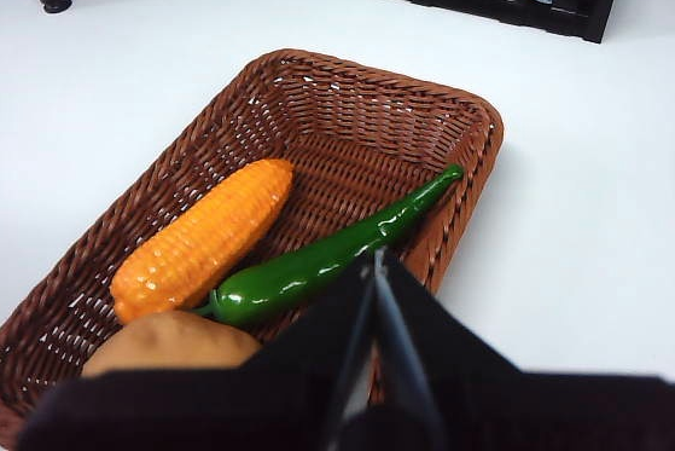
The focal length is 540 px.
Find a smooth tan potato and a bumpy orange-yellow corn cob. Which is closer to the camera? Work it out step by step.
Smooth tan potato: at (168, 339), depth ≈ 25.7 cm
Bumpy orange-yellow corn cob: at (168, 275), depth ≈ 29.6 cm
Comparison: 25.7 < 29.6
Closer: smooth tan potato
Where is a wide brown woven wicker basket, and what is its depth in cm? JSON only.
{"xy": [364, 133], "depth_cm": 41.4}
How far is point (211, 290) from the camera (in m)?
0.303
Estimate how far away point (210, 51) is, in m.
0.530
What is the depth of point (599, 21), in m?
0.490
